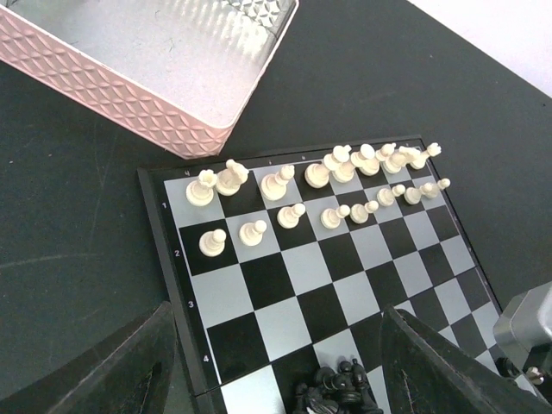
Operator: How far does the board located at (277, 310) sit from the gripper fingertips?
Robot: 12.6 cm.
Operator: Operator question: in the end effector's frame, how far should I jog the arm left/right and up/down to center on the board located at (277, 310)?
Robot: 0.2 cm to the left, then 8.1 cm down.
